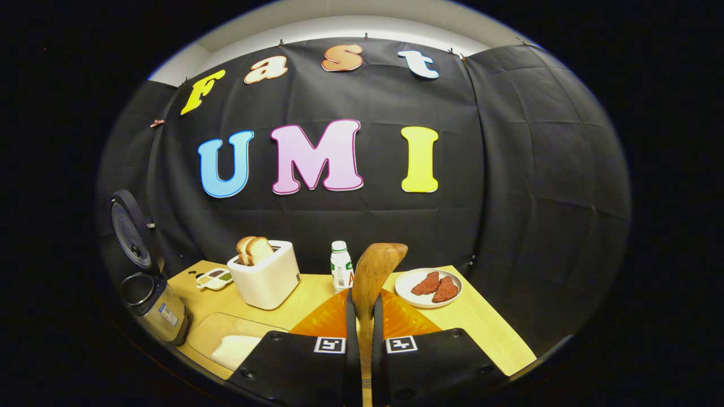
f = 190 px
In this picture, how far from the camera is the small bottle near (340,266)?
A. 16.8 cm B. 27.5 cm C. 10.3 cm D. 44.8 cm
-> D. 44.8 cm
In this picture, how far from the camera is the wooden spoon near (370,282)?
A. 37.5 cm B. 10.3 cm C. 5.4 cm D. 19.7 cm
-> B. 10.3 cm
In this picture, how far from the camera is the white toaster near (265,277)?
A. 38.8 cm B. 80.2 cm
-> A. 38.8 cm
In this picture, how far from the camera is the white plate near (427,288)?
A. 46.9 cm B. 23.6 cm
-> A. 46.9 cm
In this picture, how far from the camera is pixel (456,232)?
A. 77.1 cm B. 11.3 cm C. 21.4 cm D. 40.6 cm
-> A. 77.1 cm
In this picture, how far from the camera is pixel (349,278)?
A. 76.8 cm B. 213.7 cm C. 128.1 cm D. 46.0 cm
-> D. 46.0 cm
